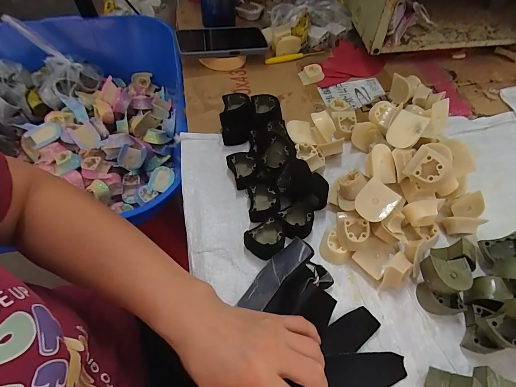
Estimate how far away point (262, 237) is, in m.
0.358
